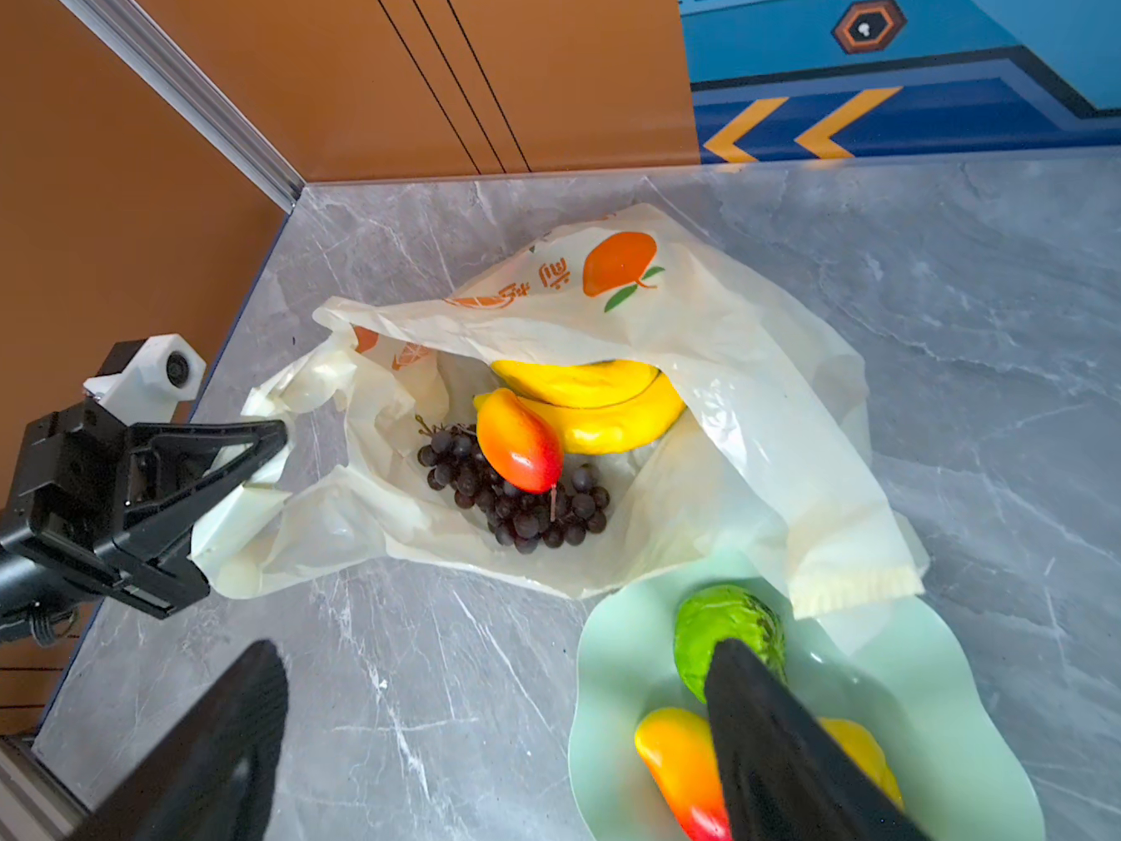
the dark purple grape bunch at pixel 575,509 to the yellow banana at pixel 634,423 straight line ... 7.8cm.
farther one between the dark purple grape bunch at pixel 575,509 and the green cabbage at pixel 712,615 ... The dark purple grape bunch.
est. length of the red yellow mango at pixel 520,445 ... 7.8cm.
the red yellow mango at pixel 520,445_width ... 5.0cm.
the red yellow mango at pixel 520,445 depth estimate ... 41.6cm.
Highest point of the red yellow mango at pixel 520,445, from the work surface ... 9.3cm.
